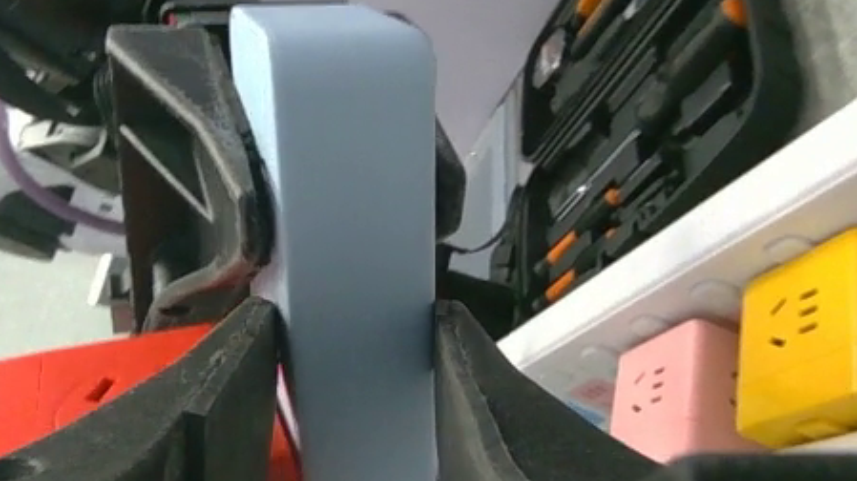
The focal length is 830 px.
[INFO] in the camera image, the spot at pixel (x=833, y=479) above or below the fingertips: Below.
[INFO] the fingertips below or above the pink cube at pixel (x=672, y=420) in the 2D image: Above.
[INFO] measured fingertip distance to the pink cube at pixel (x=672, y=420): 0.218 metres.
